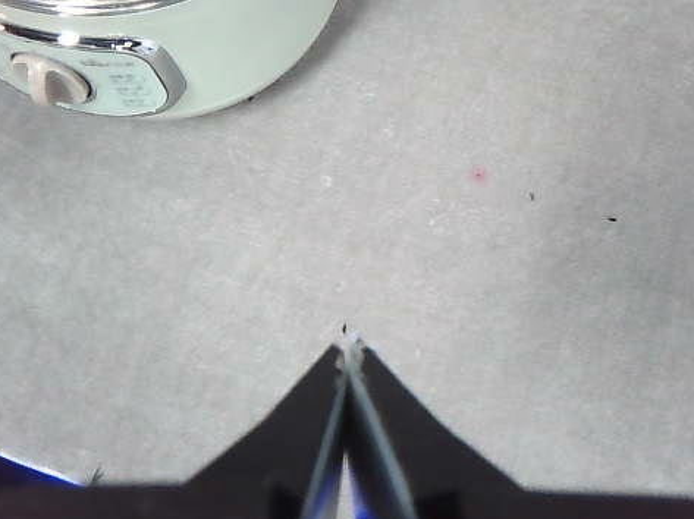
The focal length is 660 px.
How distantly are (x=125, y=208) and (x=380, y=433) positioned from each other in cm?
36.3

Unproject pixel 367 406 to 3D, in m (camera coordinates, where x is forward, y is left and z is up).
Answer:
(0.102, -0.003, -0.023)

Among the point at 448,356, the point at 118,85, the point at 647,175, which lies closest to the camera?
the point at 118,85

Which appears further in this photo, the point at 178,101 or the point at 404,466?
the point at 178,101

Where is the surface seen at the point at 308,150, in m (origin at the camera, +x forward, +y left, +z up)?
(0.432, 0.025, 0.072)

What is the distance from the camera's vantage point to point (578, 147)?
0.43 meters

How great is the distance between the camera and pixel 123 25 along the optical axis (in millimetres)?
311

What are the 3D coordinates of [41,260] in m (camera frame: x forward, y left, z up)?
(0.413, 0.188, 0.000)

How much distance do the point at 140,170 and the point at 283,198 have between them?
0.09 m

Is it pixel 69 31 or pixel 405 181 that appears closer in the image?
pixel 69 31

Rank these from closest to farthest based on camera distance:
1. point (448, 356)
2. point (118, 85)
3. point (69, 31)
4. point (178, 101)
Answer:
1. point (69, 31)
2. point (118, 85)
3. point (178, 101)
4. point (448, 356)

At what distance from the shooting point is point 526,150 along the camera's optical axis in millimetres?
435

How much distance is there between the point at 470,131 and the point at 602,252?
0.12 meters

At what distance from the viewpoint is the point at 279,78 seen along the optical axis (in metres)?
0.44

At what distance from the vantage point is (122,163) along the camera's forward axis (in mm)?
428

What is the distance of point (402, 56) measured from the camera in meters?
0.45

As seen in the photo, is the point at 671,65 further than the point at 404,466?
Yes

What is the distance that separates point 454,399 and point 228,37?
24.4 cm

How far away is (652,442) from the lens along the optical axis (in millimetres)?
396

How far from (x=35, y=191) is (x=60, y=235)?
0.111ft

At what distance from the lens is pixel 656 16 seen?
0.46m

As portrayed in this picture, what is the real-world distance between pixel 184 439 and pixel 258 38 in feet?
0.77

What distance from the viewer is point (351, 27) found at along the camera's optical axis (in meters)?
0.45
